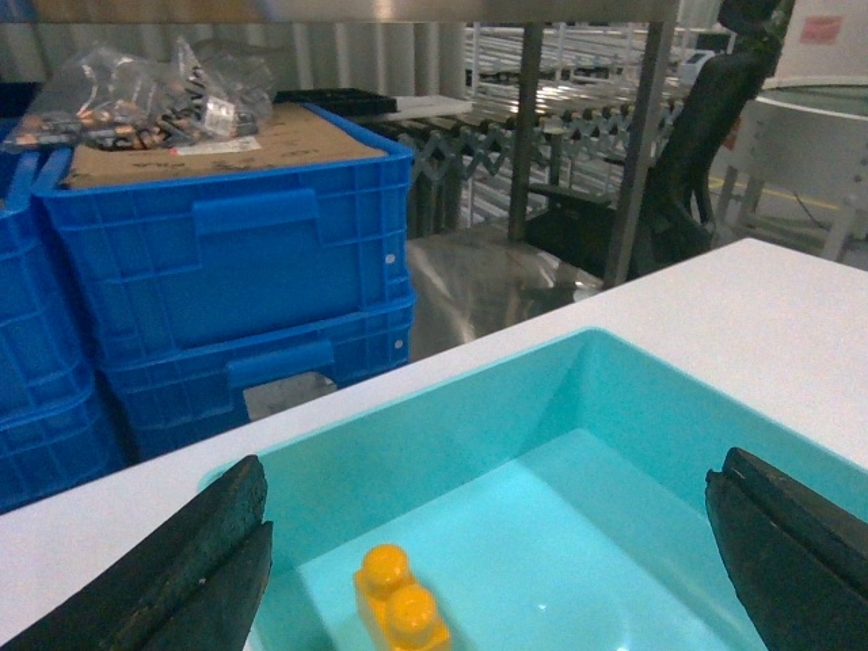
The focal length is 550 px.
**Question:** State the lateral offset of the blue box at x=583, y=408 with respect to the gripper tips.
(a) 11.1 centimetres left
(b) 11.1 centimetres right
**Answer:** (b)

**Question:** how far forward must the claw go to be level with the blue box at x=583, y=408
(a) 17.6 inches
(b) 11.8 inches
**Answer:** (b)

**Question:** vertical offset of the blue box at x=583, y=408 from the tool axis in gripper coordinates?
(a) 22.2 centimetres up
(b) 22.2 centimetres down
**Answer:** (b)

